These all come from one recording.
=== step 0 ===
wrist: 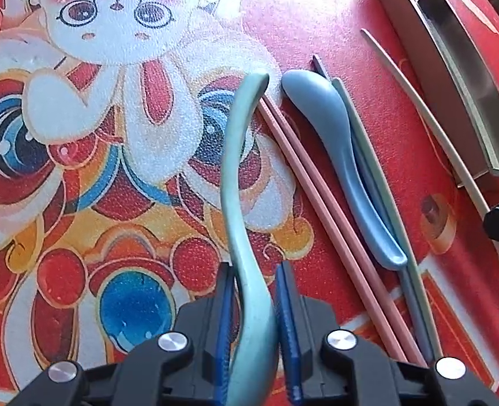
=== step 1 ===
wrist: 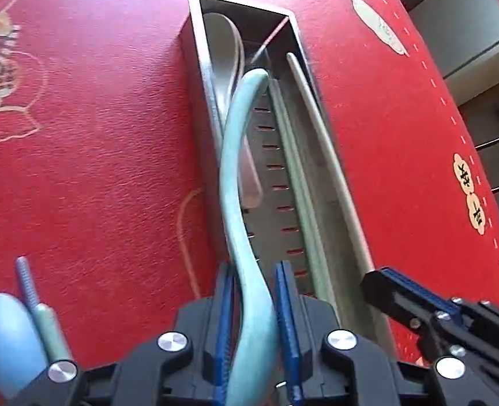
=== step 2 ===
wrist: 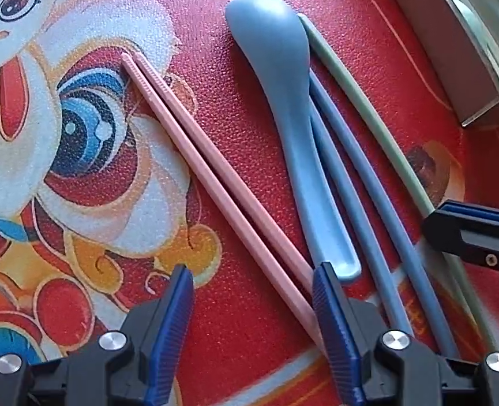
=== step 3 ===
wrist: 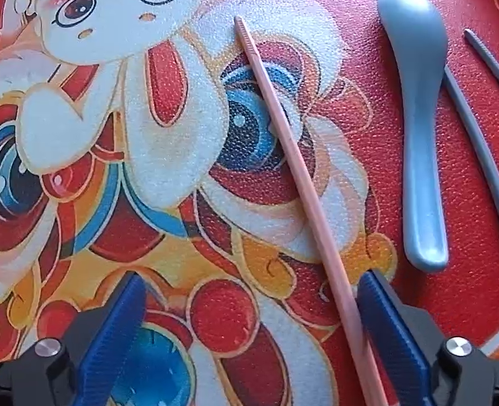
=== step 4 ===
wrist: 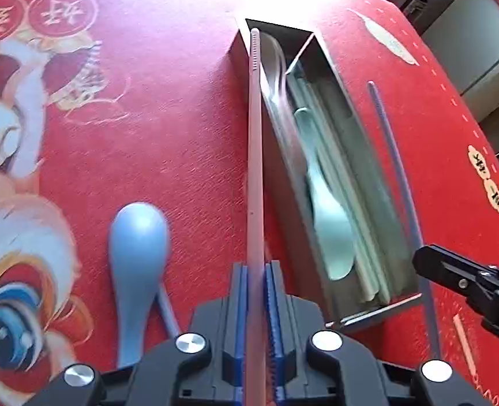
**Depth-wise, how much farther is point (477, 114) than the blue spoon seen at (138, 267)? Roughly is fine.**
~156 centimetres

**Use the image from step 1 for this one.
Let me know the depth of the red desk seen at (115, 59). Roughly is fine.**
~23 centimetres

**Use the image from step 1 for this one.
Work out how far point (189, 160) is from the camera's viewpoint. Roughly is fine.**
~23 centimetres

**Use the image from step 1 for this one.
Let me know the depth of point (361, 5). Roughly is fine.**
~43 centimetres

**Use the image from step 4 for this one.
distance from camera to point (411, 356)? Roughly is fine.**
~27 centimetres

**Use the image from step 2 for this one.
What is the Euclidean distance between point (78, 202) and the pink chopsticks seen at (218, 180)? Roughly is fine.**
~6 centimetres

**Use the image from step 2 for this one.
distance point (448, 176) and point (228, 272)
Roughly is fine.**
~12 centimetres

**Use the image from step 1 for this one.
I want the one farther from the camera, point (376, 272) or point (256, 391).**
point (376, 272)

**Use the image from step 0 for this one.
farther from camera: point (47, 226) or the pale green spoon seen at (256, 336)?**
point (47, 226)

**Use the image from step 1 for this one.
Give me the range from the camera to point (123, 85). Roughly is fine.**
~22 centimetres

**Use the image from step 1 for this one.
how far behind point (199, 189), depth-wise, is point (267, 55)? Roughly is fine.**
~7 centimetres

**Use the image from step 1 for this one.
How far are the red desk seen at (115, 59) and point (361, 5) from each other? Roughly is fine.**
~37 centimetres

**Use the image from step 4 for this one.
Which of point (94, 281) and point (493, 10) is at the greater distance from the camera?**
point (493, 10)

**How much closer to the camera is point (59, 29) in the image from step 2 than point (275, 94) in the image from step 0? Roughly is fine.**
7 centimetres

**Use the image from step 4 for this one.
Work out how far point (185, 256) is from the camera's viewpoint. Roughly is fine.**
~23 centimetres

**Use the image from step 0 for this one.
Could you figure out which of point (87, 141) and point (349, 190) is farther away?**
point (349, 190)

